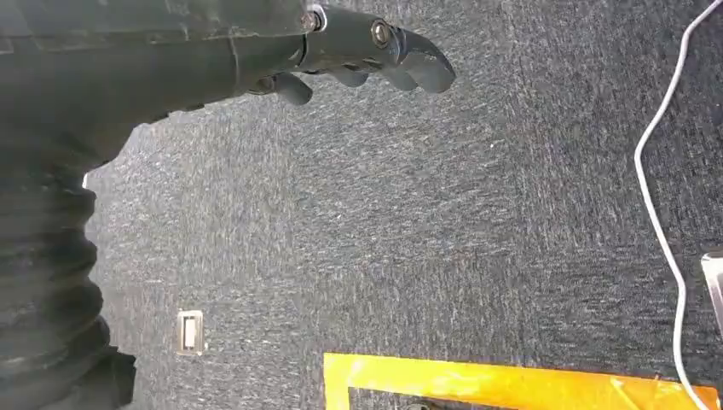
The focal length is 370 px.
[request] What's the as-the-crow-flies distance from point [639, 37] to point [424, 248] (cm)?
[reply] Close to 39.7 cm.
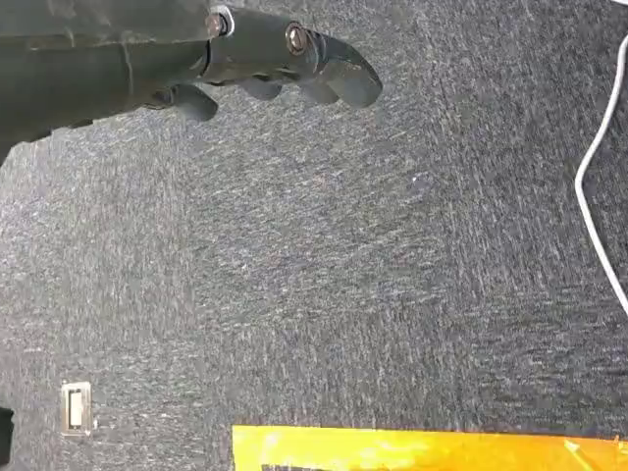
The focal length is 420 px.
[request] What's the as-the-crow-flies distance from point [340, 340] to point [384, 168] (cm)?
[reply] Close to 24.0 cm.
